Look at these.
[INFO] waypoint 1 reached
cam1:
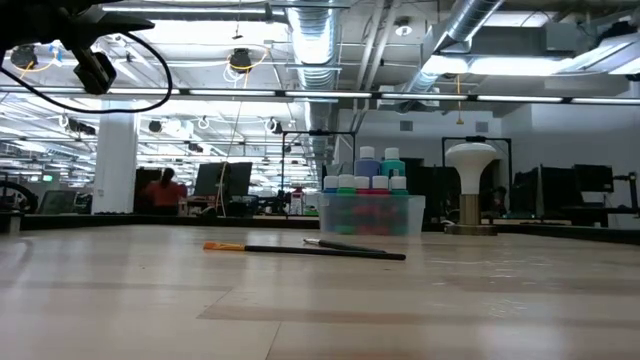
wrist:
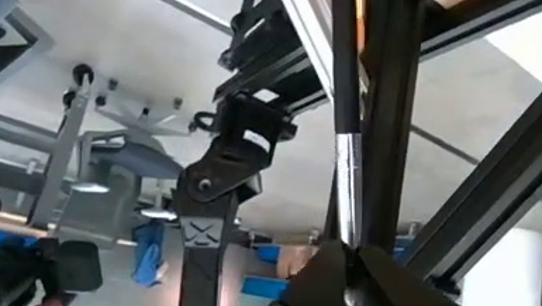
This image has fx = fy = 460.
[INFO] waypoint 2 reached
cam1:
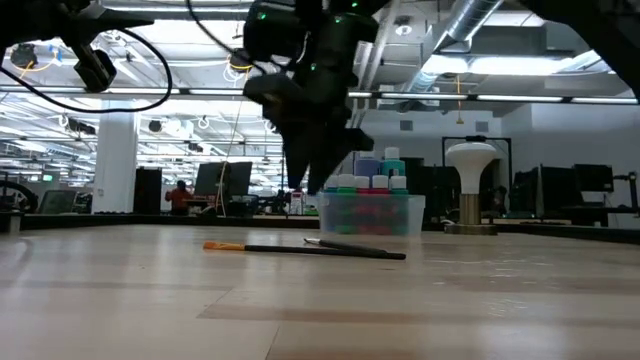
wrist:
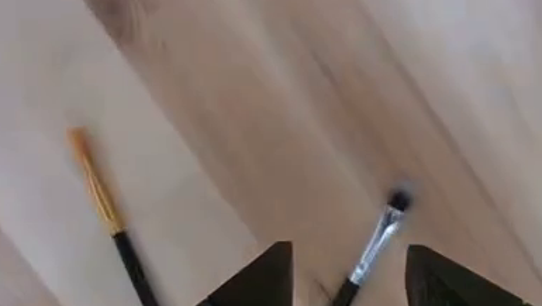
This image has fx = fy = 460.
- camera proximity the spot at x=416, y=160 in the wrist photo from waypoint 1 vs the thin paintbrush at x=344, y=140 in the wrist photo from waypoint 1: the thin paintbrush at x=344, y=140 in the wrist photo from waypoint 1
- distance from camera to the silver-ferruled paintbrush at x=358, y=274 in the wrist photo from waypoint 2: 0.16m
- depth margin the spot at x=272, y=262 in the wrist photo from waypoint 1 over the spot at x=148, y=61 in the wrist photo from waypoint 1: 3.59m
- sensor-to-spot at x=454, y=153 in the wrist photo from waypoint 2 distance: 0.15m
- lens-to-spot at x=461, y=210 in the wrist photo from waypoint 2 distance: 0.15m
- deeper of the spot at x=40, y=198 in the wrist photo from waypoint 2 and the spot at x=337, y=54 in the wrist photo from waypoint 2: the spot at x=40, y=198 in the wrist photo from waypoint 2
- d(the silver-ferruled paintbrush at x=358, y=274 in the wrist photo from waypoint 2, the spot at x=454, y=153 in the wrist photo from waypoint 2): 0.05m
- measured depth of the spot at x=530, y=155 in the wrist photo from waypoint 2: 0.14m
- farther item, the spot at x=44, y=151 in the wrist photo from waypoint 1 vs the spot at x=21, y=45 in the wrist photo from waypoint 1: the spot at x=44, y=151 in the wrist photo from waypoint 1
